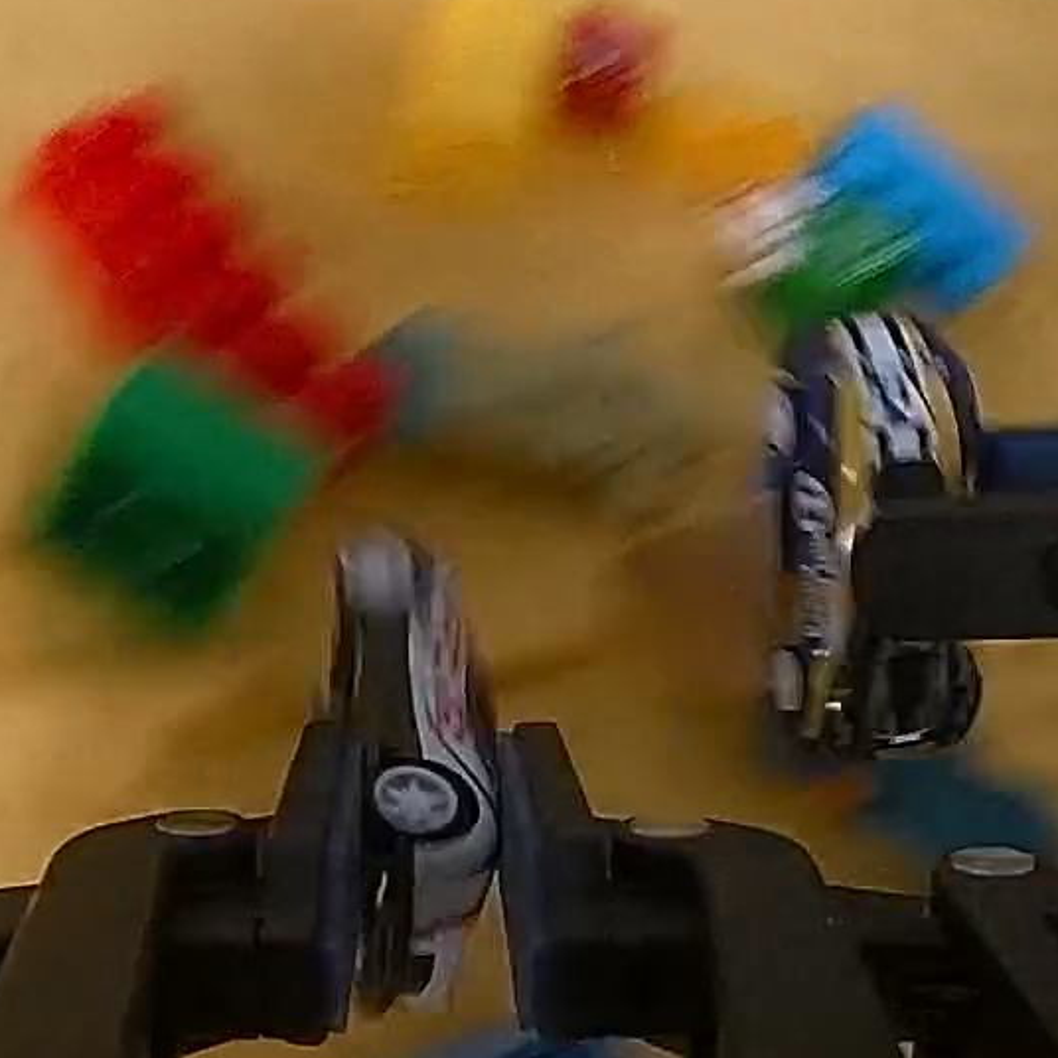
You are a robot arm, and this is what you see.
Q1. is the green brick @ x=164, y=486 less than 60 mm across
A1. yes

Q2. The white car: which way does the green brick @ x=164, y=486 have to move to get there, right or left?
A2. right

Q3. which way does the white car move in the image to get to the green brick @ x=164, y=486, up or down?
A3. up

